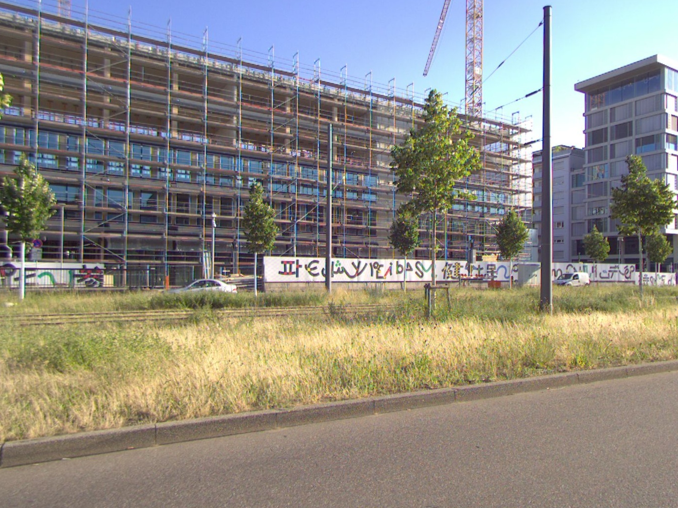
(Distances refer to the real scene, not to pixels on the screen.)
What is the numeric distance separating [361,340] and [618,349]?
3.94 meters

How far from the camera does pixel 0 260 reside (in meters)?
34.3

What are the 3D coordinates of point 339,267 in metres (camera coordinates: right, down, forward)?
(0.05, 1.16, 44.13)

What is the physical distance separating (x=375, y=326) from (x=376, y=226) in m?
45.3

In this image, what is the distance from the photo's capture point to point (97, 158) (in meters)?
42.4

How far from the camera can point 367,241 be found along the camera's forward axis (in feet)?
170

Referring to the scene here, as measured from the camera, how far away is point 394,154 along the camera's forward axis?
43.1ft

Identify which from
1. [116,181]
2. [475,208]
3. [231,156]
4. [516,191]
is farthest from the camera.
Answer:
[516,191]

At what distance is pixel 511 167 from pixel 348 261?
33.7 m

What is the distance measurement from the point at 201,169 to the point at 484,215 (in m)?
35.4

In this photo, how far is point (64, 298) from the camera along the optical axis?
18.4 m

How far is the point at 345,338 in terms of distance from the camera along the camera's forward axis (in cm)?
884

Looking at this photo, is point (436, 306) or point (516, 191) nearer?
point (436, 306)

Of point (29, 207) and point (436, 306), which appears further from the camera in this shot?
point (29, 207)

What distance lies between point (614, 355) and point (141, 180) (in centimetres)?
4037

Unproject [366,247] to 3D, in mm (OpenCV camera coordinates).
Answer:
(3138, -694, 53681)

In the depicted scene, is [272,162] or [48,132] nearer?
[48,132]

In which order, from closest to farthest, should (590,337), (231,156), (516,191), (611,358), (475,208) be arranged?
(611,358)
(590,337)
(231,156)
(475,208)
(516,191)

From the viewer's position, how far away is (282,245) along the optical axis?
4877 centimetres

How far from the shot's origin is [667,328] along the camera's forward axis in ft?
31.5

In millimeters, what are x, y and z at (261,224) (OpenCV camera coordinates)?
(-4053, -1508, 26032)

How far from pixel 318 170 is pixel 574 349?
45.4 meters

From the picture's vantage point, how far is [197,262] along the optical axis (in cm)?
4429
